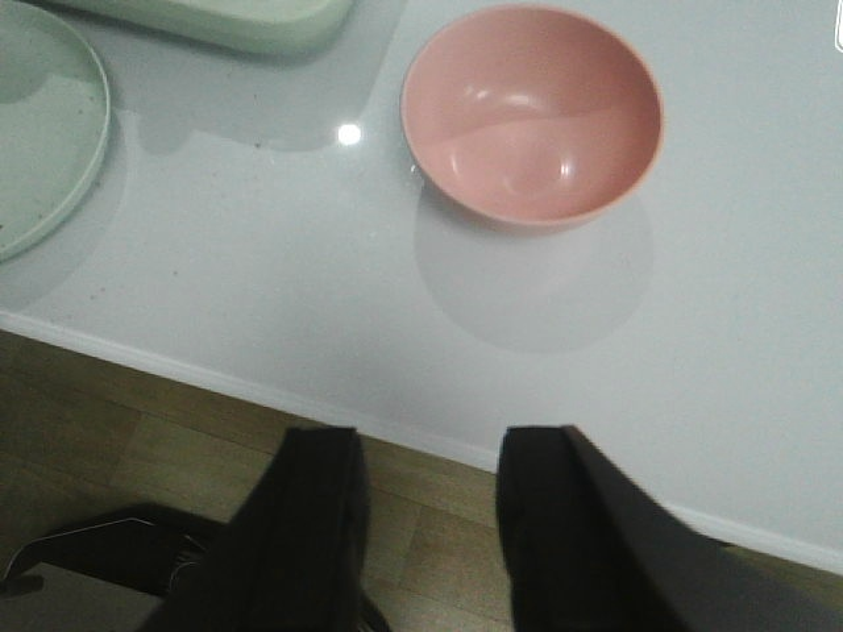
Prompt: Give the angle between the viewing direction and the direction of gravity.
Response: approximately 19 deg

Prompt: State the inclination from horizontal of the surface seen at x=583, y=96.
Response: approximately 55 deg

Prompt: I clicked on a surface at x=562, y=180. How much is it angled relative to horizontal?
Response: approximately 12 deg

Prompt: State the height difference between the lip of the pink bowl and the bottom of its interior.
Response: approximately 5 cm

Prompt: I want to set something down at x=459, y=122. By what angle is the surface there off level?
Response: approximately 61 deg

